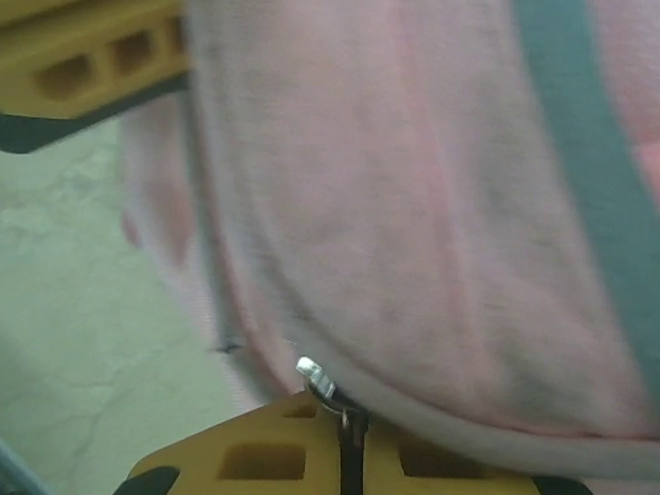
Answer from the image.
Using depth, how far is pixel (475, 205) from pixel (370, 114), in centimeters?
1.9 cm

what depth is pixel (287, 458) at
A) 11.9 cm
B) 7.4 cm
B

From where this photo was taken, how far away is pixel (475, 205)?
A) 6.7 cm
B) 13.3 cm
A

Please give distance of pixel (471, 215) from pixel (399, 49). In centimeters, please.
2.6 cm

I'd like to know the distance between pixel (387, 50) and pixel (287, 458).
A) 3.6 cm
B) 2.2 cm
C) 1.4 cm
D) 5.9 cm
D

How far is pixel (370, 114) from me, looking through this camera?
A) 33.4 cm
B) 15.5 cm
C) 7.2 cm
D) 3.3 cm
C

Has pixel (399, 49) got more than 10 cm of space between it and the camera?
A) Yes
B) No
B

